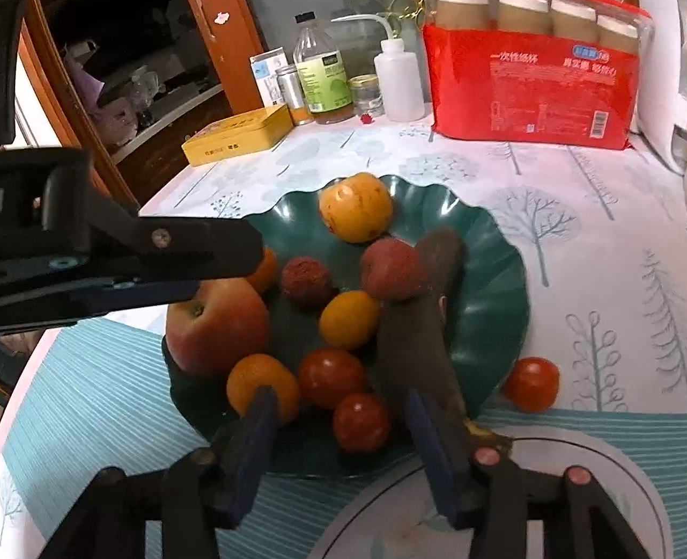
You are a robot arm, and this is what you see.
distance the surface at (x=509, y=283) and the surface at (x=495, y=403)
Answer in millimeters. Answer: Approx. 72 millimeters
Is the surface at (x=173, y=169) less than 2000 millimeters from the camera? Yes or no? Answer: Yes
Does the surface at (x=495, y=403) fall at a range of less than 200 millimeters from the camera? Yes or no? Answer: Yes
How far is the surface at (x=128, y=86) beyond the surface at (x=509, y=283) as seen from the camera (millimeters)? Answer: Approx. 876 millimeters
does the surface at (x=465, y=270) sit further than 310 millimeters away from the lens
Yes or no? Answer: No
